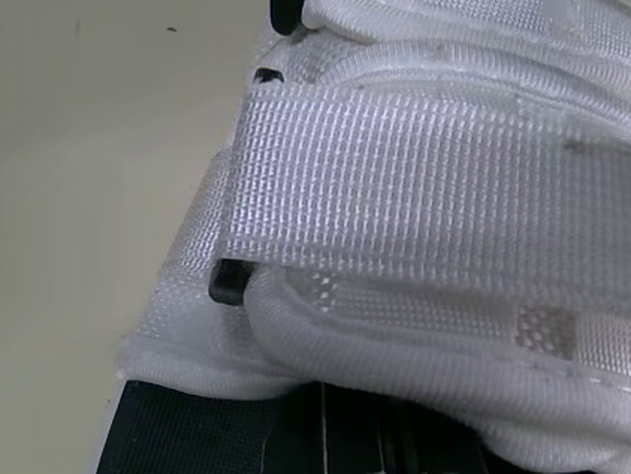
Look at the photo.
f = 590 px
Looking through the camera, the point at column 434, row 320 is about 62 mm away.
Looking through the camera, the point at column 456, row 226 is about 60 mm away.
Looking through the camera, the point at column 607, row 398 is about 64 mm away.
